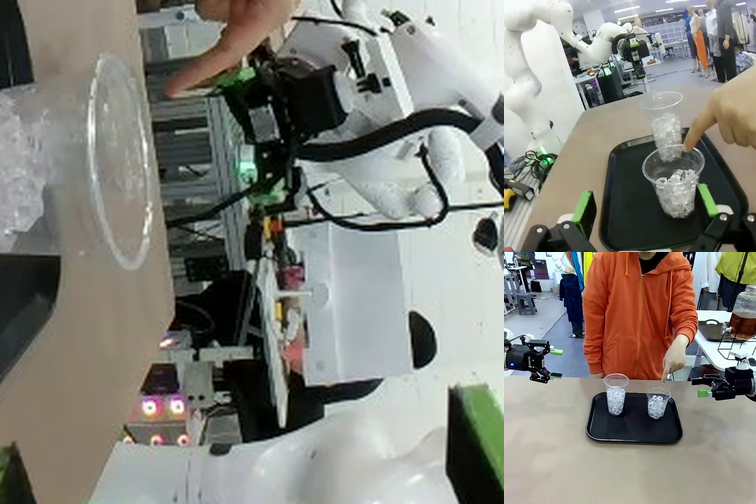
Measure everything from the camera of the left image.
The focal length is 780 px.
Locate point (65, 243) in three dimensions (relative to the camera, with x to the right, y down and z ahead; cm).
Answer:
(-7.5, -0.3, 31.0)

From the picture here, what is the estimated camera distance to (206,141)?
2729 millimetres

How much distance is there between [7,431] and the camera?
20.78 inches

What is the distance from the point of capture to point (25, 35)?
548 mm

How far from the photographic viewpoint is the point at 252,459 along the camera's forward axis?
0.919 m

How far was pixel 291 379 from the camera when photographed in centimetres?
293.9

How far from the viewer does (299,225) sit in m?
3.006

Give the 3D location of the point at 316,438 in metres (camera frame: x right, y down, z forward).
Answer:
(0.081, 0.232, 0.952)

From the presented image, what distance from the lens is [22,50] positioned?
0.550m

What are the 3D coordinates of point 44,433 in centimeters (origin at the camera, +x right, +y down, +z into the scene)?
(-16.4, 14.5, 59.3)

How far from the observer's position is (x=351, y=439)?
36.05 inches

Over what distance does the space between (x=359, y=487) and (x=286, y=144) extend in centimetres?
39.8

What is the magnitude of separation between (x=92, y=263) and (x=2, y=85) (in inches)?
9.12

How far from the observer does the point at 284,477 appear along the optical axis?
0.914 m
